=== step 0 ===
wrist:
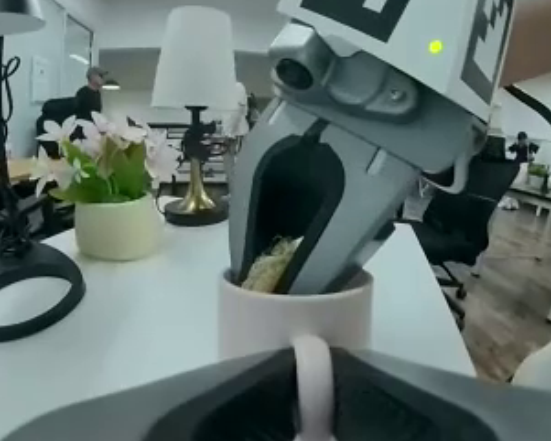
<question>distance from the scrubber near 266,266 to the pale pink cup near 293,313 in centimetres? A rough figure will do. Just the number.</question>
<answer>3</answer>
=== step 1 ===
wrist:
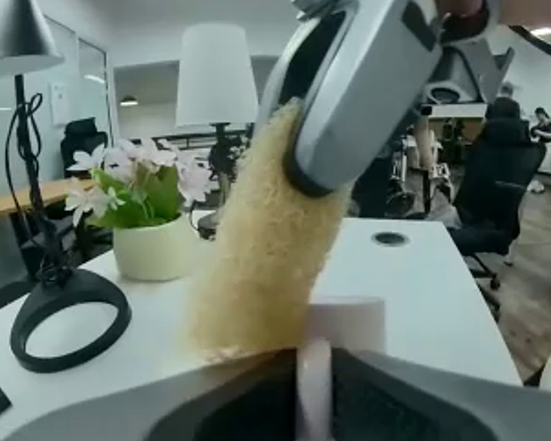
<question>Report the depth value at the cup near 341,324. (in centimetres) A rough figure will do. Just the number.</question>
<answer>12</answer>
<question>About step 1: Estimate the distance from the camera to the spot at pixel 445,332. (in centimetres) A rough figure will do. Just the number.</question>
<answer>22</answer>
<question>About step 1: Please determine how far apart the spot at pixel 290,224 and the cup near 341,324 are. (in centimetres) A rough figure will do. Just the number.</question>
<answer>6</answer>
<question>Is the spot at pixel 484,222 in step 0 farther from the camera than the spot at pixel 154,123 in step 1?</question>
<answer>No.</answer>
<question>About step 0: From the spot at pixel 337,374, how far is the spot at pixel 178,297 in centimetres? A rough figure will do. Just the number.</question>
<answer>23</answer>
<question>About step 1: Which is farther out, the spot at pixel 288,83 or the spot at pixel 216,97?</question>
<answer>spot at pixel 216,97</answer>
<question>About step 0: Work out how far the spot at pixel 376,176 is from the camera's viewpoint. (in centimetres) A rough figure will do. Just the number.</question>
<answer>11</answer>
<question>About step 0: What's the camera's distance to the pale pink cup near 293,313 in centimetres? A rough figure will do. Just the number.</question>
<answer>12</answer>
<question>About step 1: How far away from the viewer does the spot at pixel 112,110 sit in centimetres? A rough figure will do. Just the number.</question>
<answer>340</answer>
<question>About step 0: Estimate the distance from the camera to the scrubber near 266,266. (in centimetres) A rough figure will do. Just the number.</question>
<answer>14</answer>
